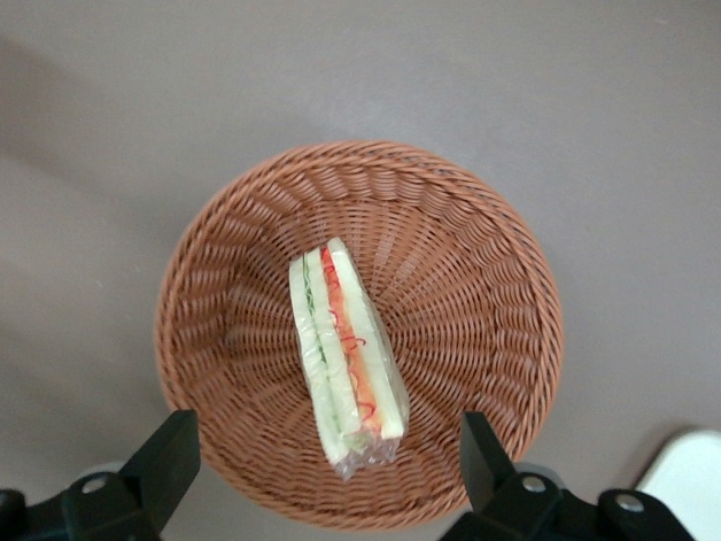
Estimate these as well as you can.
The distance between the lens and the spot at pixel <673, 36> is 33.0 cm.
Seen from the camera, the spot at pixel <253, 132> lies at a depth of 35.2 cm.
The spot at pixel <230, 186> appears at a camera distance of 30.4 cm.
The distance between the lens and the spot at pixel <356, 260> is 35.2 cm.
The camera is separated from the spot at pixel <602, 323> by 36.6 cm.
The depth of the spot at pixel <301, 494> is 35.2 cm.
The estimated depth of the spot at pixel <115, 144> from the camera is 35.7 cm.
